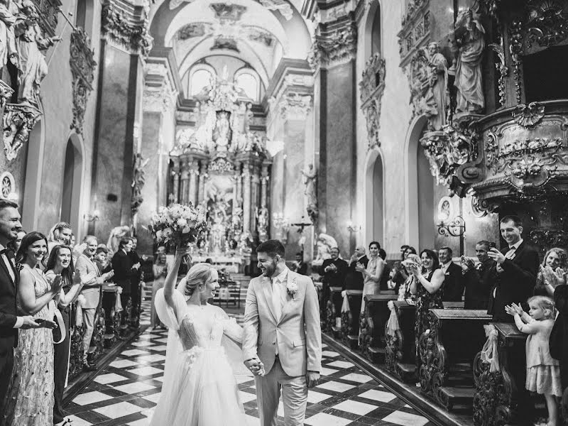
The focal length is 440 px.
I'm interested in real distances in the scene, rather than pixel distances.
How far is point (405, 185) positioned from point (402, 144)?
98cm

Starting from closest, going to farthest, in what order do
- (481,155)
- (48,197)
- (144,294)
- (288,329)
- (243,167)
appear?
(288,329) < (481,155) < (48,197) < (144,294) < (243,167)

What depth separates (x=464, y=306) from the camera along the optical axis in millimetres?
5506

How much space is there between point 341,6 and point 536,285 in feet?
42.5

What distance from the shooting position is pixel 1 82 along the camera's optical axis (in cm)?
535

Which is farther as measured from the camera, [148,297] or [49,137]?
[148,297]

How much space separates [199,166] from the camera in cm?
2244

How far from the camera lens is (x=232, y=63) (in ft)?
87.2

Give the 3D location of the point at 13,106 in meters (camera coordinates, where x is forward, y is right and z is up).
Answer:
(6.19, -3.86, 1.52)

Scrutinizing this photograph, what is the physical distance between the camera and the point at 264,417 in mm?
2994

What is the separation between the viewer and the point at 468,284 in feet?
18.0

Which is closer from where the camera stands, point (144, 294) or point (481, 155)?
point (481, 155)

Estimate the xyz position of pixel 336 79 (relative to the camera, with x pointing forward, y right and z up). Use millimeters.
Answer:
(14524, 1714, 4387)

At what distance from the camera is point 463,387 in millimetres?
4706

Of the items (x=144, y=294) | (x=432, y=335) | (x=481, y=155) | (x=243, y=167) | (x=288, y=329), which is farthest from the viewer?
(x=243, y=167)

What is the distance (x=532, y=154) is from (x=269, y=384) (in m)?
4.93

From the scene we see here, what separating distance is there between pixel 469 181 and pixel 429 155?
1.09 meters

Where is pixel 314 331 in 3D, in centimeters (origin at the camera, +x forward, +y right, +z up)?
(297, 21, -80)

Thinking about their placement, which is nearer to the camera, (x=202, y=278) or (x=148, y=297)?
(x=202, y=278)

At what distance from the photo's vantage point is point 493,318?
4227 millimetres

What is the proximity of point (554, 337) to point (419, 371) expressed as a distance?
2.24m

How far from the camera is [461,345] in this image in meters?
4.87

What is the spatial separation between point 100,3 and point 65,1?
334cm
